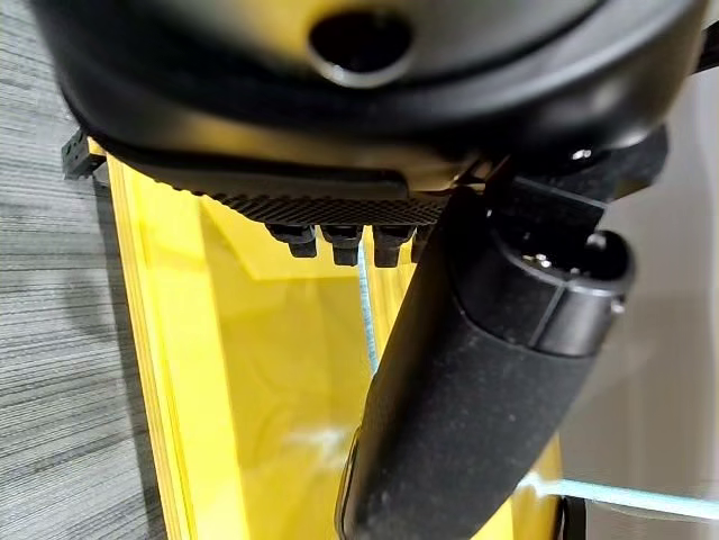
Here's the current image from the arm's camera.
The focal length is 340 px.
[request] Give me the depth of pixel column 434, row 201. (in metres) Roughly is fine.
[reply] 0.08
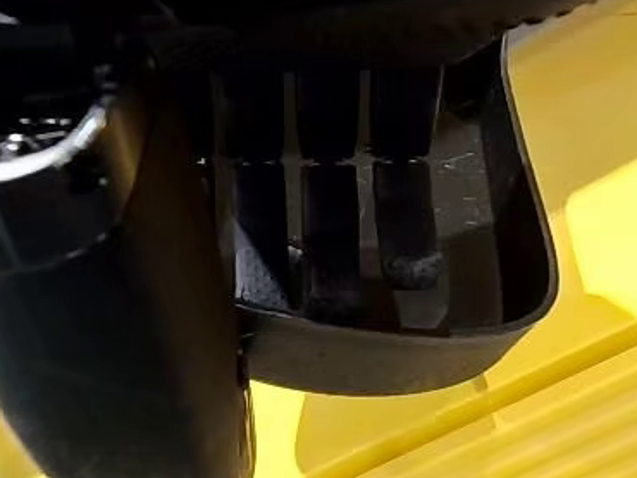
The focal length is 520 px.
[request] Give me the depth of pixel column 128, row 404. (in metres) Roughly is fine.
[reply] 0.07
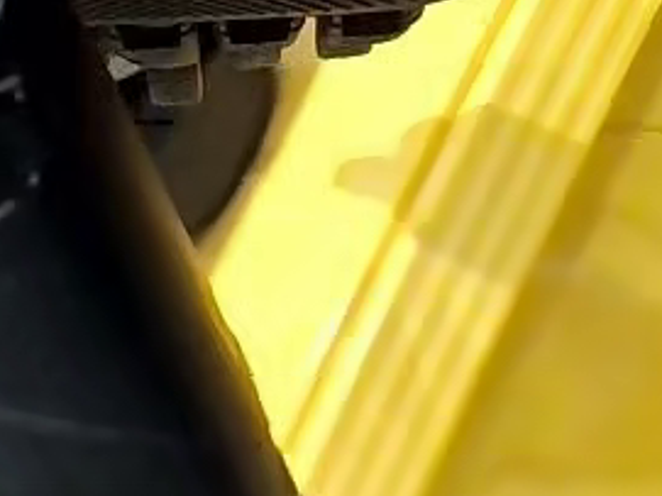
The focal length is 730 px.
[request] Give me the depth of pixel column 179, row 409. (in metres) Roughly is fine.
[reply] 0.07
